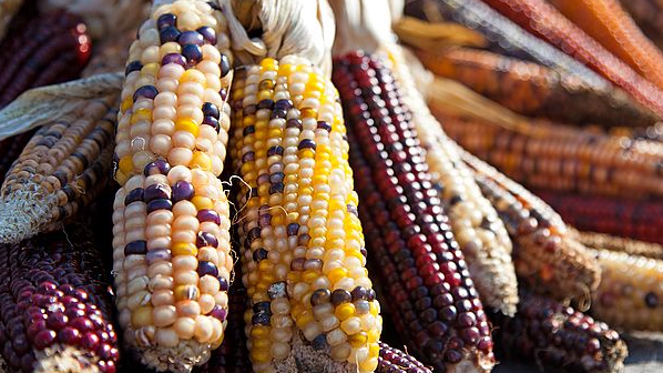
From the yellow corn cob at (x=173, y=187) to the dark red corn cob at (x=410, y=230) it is four inches.
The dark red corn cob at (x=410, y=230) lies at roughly twenty-four inches from the camera.
